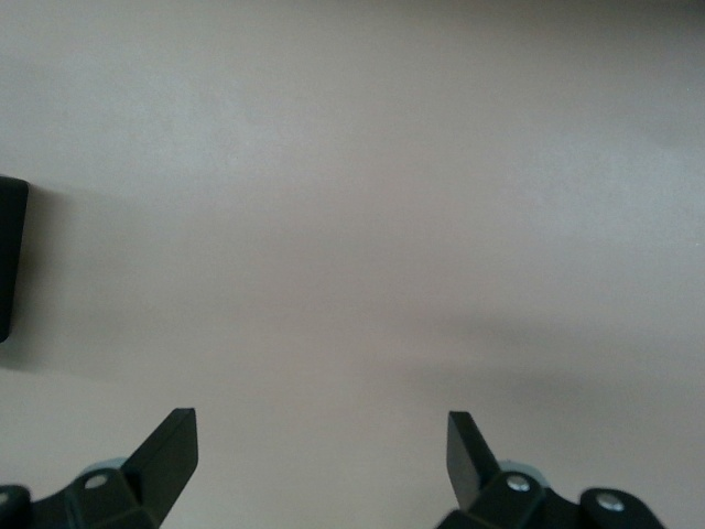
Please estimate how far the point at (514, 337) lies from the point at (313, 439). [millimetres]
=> 304 mm
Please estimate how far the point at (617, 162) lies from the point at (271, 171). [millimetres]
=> 432 mm
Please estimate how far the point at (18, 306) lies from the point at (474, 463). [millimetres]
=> 662 mm
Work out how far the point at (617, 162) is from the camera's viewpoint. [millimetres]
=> 526 mm
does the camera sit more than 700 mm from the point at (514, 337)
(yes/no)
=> No
